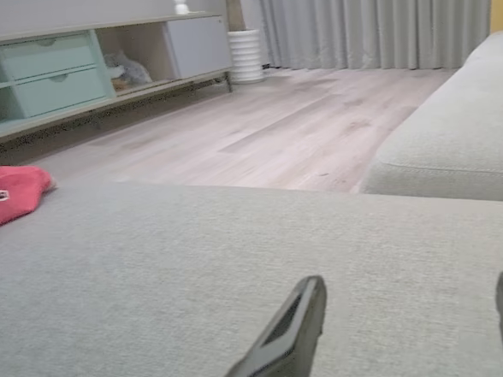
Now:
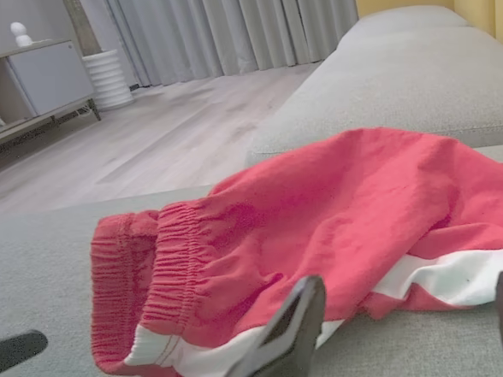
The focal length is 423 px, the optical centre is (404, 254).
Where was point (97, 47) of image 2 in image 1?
[242, 25]
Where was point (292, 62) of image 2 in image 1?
[414, 66]
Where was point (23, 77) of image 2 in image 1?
[175, 42]
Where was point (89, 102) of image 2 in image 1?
[225, 74]
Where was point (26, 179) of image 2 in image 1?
[158, 135]
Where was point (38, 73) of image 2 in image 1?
[188, 40]
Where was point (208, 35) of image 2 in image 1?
[341, 28]
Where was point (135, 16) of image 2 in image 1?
[280, 1]
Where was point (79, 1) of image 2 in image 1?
out of view
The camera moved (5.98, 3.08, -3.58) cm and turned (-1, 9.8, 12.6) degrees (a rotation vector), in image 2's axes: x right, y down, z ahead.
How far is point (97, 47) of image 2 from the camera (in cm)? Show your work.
Match in image 1: (242, 25)
Lens distortion: too large to triangulate
Depth by eye: about 286.7 cm
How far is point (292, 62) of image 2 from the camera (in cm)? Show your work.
Match in image 1: (414, 66)
Lens distortion: small
Corrected for the turn = (414, 66) rotated by (1, -9.8, -12.6) degrees = (298, 64)
Parallax in x = 298 - 292 = 6 px, too small to triangulate
Depth by eye: about 349.9 cm
